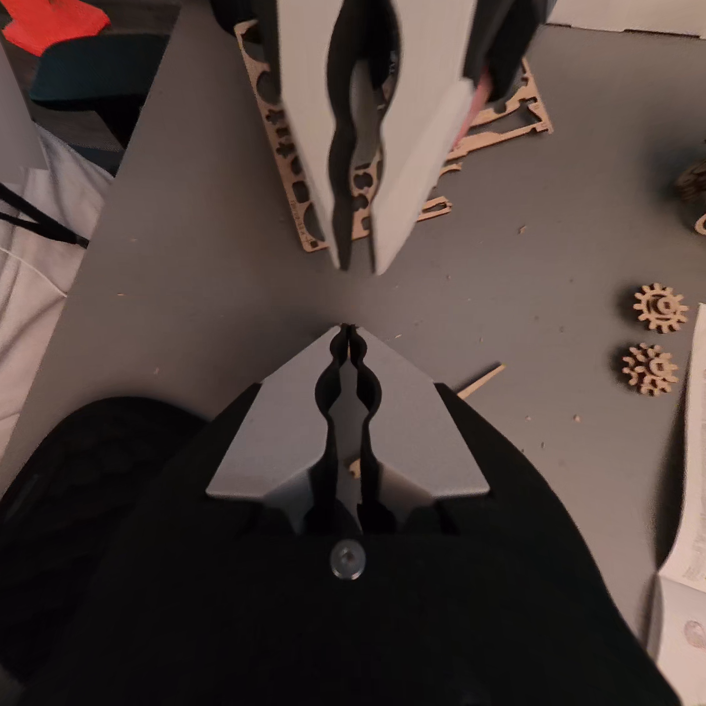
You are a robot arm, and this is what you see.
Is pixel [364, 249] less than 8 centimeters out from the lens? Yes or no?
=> No
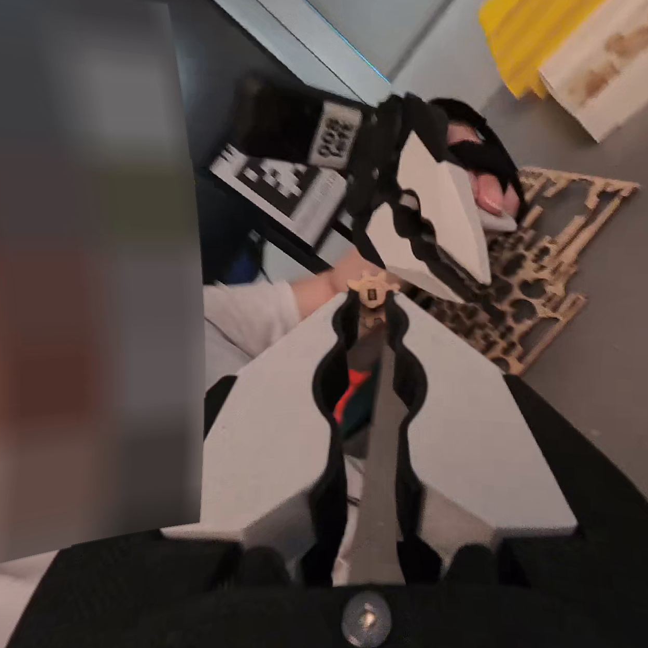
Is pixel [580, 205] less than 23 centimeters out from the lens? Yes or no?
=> No
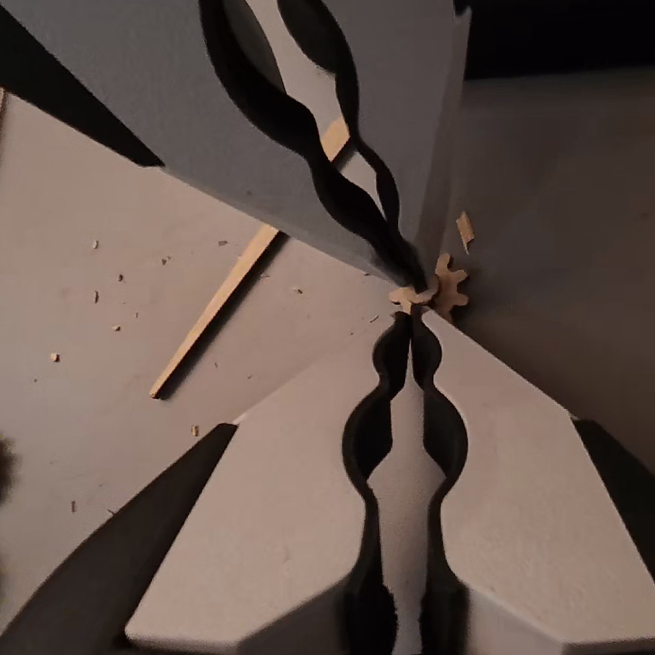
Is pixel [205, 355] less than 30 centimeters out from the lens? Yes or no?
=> Yes
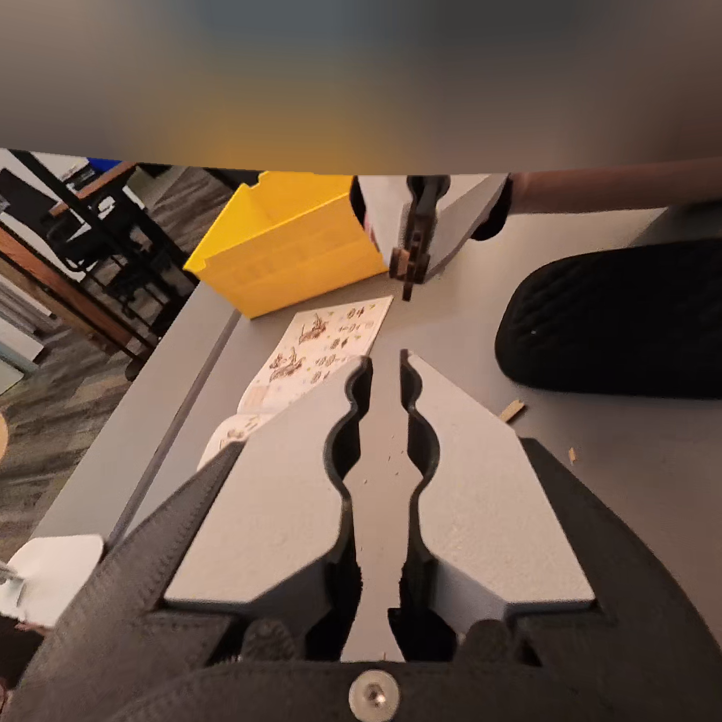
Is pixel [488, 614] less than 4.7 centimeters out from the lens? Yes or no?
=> No
